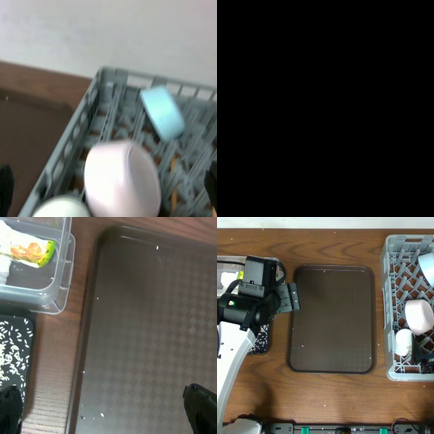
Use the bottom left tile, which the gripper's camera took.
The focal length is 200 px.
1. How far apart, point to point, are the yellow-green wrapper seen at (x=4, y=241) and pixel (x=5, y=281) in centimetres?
5.9 centimeters.
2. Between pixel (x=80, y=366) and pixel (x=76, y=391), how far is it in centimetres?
3.9 centimeters.
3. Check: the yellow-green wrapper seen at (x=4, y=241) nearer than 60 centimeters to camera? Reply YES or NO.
YES.
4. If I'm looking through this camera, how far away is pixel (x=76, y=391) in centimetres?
29.9 centimeters.
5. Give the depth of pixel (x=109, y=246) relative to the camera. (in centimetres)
33.9 centimeters.
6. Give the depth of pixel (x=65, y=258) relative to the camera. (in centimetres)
31.5 centimeters.
